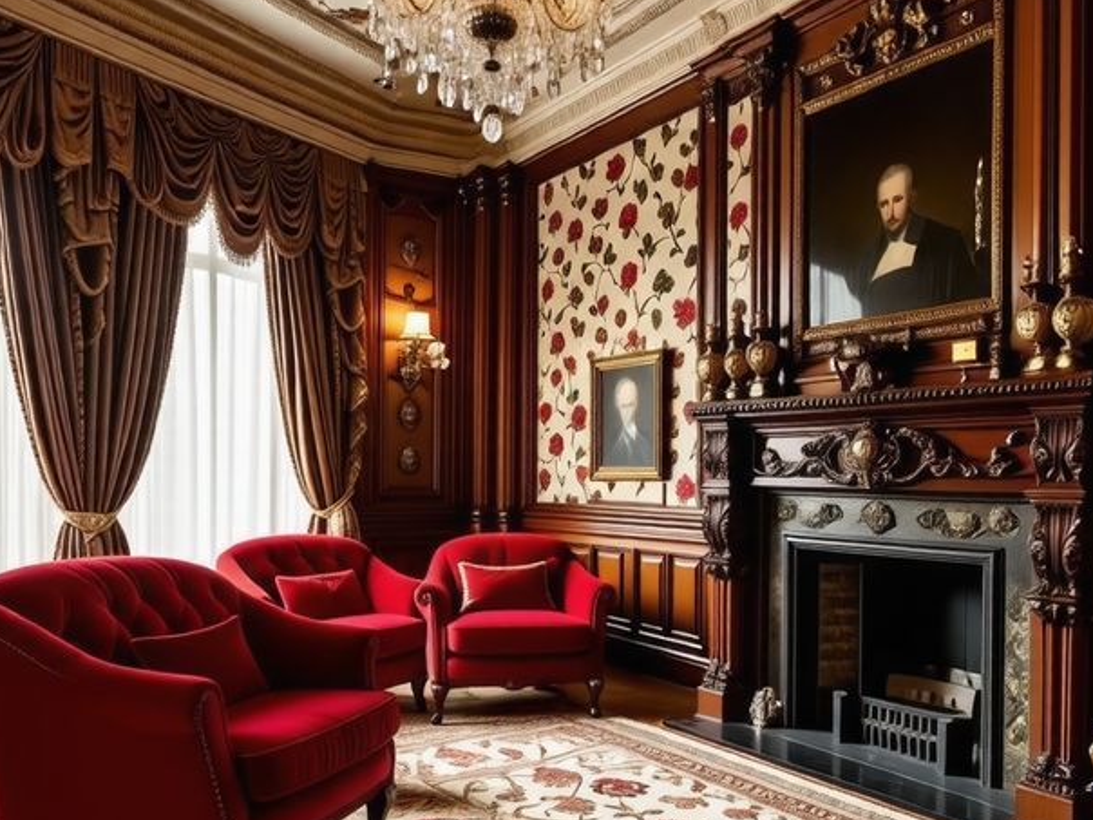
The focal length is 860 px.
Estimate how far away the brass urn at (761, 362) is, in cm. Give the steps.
Opposite edges: (762, 316), (762, 398)
Actual span: about 38.6 cm
Span in the image = 398 - 316 = 82 px
Depth = focal length * actual span / span in the image = 860 * 38.6 / 82 = 404.8 cm
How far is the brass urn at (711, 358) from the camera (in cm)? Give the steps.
Opposite edges: (708, 325), (716, 401)
Actual span: about 37.8 cm
Span in the image = sqrt((716 - 708)^2 + (401 - 325)^2) = 76 px
Depth = focal length * actual span / span in the image = 860 * 37.8 / 76 = 427.7 cm
